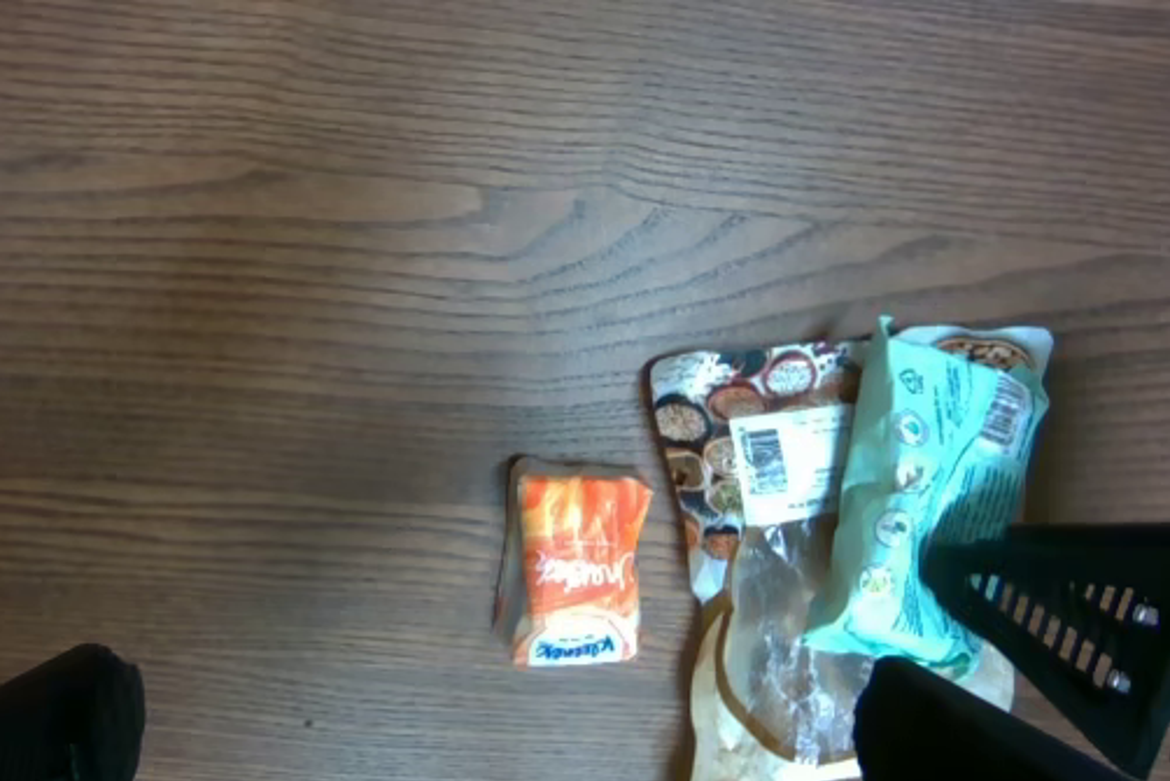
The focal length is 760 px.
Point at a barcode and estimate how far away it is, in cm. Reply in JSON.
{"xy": [760, 441], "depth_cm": 27.6}
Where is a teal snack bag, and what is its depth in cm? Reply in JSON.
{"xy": [952, 399], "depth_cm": 26.3}
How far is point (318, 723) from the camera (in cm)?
31.1
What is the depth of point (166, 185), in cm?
27.7
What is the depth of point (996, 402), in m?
0.268
